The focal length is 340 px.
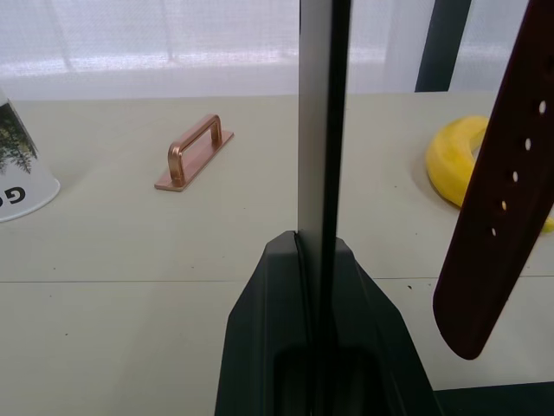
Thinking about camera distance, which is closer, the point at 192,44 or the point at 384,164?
the point at 384,164

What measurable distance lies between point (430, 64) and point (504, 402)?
0.61 m

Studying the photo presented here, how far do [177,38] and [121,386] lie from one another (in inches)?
22.47

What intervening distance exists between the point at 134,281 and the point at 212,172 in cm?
13.8

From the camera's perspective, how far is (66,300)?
0.631 ft

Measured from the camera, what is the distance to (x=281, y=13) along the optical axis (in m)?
0.56

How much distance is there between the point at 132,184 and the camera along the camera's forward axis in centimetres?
30.1

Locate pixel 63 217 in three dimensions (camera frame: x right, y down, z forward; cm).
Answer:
(-16.5, 0.7, 26.2)

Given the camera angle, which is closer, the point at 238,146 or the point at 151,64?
the point at 238,146

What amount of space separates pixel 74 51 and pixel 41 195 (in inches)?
16.75

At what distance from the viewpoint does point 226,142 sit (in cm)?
37.0

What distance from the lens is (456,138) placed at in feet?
0.98

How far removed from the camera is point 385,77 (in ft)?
2.08

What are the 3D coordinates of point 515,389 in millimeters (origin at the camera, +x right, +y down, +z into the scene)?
(100, 76, 142)

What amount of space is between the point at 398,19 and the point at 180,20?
0.37 metres

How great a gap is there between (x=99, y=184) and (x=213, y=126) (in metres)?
0.12

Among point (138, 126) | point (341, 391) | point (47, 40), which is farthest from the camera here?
point (47, 40)

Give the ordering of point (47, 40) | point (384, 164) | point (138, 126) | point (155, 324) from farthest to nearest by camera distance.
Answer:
point (47, 40), point (138, 126), point (384, 164), point (155, 324)

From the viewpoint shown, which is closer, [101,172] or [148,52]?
[101,172]

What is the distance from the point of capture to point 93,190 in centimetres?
29.6

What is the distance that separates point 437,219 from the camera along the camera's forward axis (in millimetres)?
245

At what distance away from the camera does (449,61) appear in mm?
607

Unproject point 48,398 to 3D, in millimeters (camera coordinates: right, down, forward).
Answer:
(-98, 81, 145)
